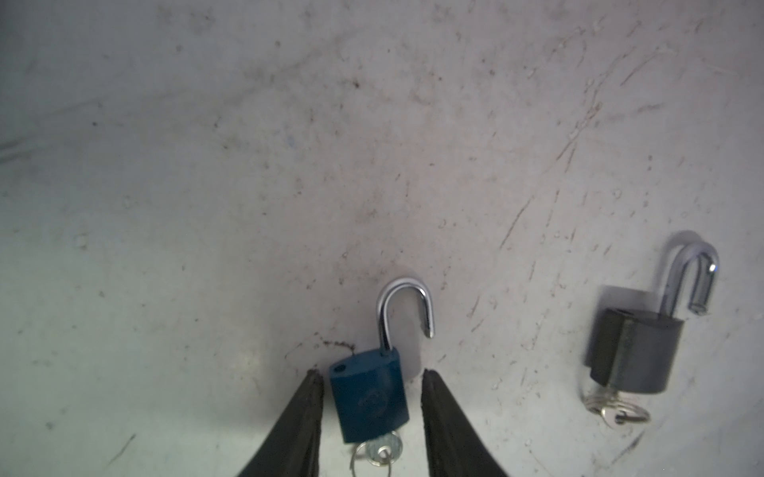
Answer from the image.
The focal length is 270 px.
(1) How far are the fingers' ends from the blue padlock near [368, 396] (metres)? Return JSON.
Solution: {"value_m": 0.004}
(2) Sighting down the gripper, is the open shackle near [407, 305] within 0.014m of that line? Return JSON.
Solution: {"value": false}
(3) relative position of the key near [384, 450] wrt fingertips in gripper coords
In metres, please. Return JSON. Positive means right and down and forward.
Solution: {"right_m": 0.004, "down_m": 0.030, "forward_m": -0.003}
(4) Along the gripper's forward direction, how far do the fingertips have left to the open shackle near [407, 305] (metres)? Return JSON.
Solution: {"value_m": 0.017}
